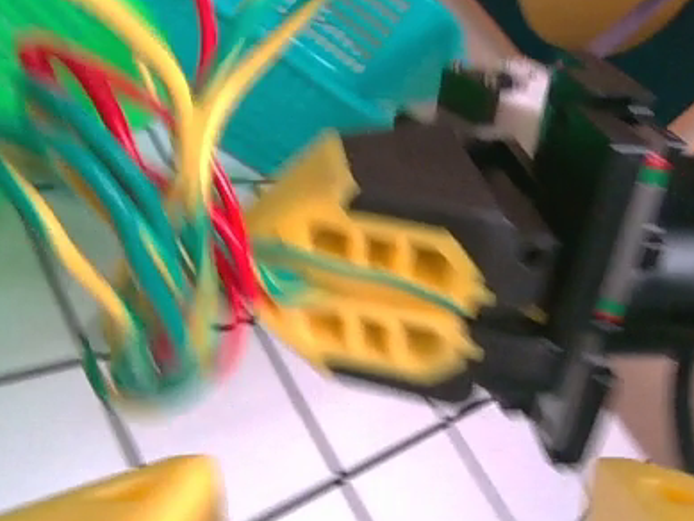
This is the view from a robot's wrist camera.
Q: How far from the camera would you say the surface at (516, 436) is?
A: 48 centimetres
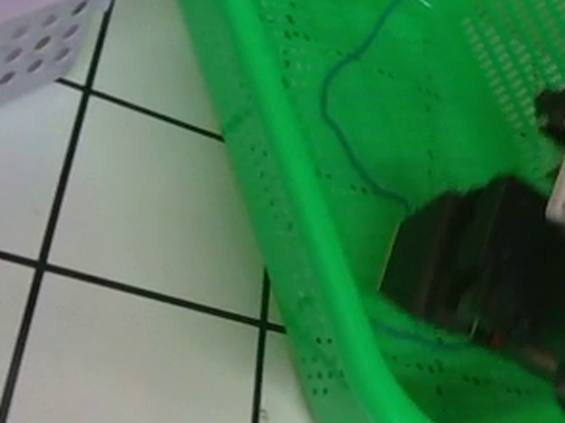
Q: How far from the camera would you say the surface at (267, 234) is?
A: 34 centimetres
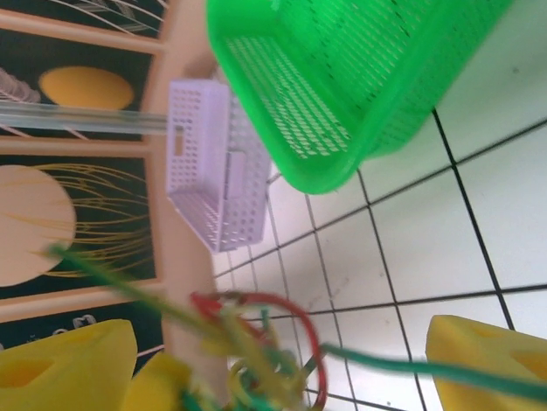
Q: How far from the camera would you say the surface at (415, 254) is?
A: 31 centimetres
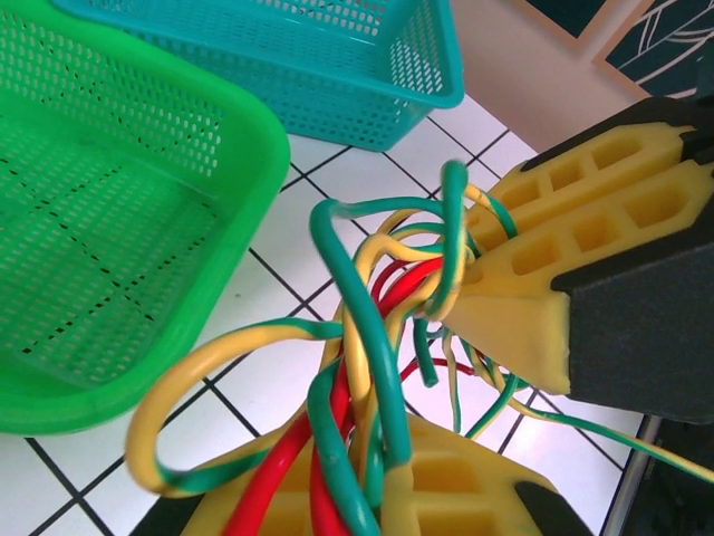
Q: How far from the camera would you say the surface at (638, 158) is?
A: 10 centimetres
